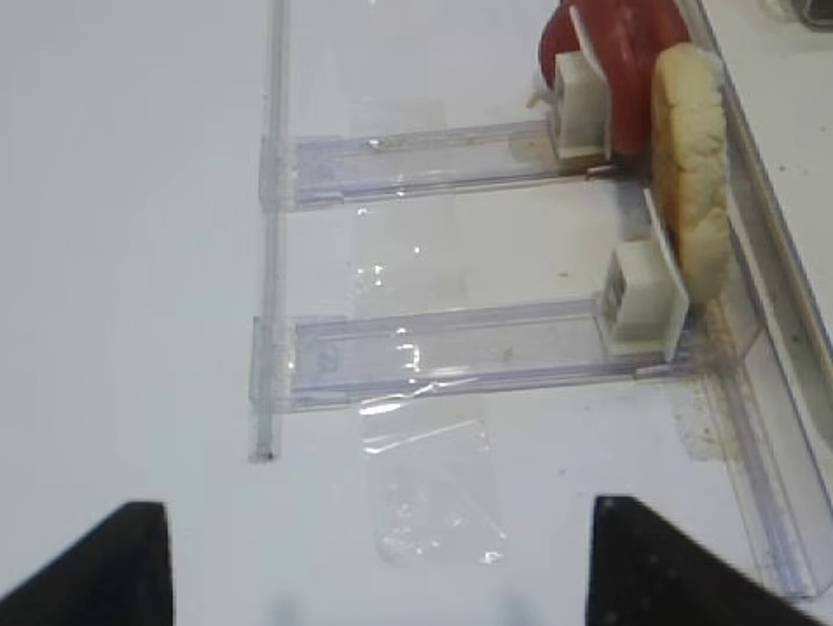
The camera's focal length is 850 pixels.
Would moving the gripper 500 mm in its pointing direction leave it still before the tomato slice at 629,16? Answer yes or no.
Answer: No
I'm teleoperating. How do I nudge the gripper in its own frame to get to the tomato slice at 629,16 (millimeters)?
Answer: Using the gripper's own axes, the move from the fingertips to the tomato slice at 629,16 is 98 mm to the right, 72 mm up and 248 mm forward.
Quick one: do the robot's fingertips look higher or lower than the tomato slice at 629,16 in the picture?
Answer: The robot's fingertips are lower in the picture.
